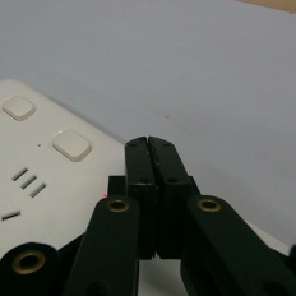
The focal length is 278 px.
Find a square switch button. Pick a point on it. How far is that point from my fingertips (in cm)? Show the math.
Where the fingertips would meet: at (145, 158), depth: about 11.2 cm
Square switch button: at (71, 144), depth: about 12.6 cm
Forward = object depth - fingertip depth = 12.6 - 11.2 = 1.4 cm
Right of the fingertips: about -3.2 cm
Down from the fingertips: about -0.6 cm
Distance = sqrt(forward^2 + right^2 + down^2) = sqrt(1.4^2 + (-3.2)^2 + (-0.6)^2) = 3.5 cm
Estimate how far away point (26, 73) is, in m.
0.216
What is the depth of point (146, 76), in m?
0.204
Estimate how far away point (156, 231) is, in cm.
7.5
